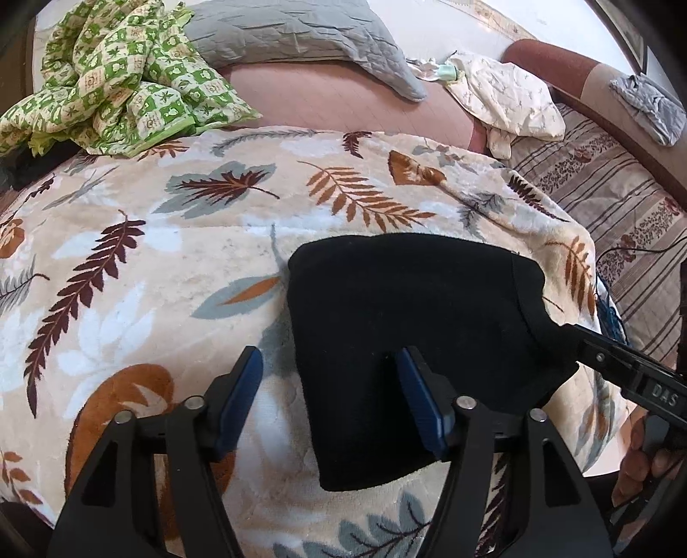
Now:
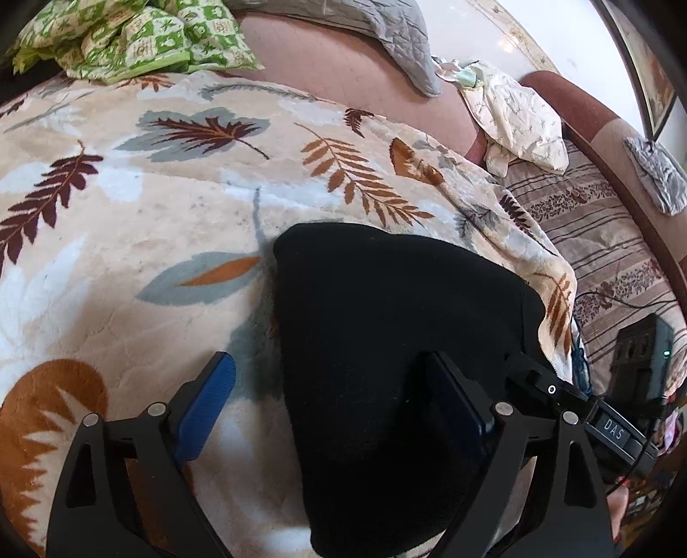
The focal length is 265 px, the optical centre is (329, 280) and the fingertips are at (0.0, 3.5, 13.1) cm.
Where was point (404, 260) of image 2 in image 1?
[388, 257]
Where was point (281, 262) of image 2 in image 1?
[291, 277]
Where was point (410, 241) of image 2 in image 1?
[388, 239]
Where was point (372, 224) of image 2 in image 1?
[374, 233]
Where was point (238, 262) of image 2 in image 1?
[263, 282]
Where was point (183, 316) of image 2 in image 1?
[227, 325]
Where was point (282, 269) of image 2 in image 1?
[291, 282]
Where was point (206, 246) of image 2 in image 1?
[238, 274]
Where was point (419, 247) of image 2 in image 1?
[395, 243]
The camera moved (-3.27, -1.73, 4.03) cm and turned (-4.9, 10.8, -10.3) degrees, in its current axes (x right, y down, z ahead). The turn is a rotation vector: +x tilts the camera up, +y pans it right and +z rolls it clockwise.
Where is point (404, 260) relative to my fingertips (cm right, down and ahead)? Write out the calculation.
Same point in image 1: (388, 257)
Lens distortion: small
Without the rotation = (388, 257) rotated by (4.9, -10.8, 10.3) degrees = (343, 241)
Parallax in x = 343 − 404 = -61 px
Pixels from centre = 343 − 329 = 14 px
Depth = (focal length × move right − pixels from centre × move ahead) ÷ parallax = (265 × (-3.27) − 14 × 4.03) ÷ (-61) = (-866.55 − 56.42) ÷ (-61) = -922.97 ÷ (-61) = 15.1 cm
Right of the camera = (x − centre x) × depth ÷ focal length = (404 − 329) × 15.1 ÷ 265 = 4.3 cm
Down from the camera = (y − centre y) × depth ÷ focal length = (260 − 280) × 15.1 ÷ 265 = -1.1 cm
Offset = (right, down, depth) − fingertips = (4.3, -1.1, 15.1) − (0.0, 3.5, 13.1) = (4.3, -4.6, 2.0) cm
Between the fingers? no
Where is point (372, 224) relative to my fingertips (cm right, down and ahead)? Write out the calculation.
Same point in image 1: (374, 233)
Lens distortion: small
Without the rotation = (374, 233) rotated by (4.9, -10.8, 10.3) degrees = (334, 215)
Parallax in x = 334 − 372 = -38 px
Pixels from centre = 334 − 329 = 5 px
Depth = (focal length × move right − pixels from centre × move ahead) ÷ parallax = (265 × (-3.27) − 5 × 4.03) ÷ (-38) = (-866.55 − 20.15) ÷ (-38) = -886.7 ÷ (-38) = 23.3 cm
Right of the camera ≈ 3.9 cm
Down from the camera ≈ -5.1 cm
Offset = (right, down, depth) − fingertips = (3.9, -5.1, 23.3) − (0.0, 3.5, 13.1) = (3.9, -8.6, 10.2) cm
Between the fingers? no
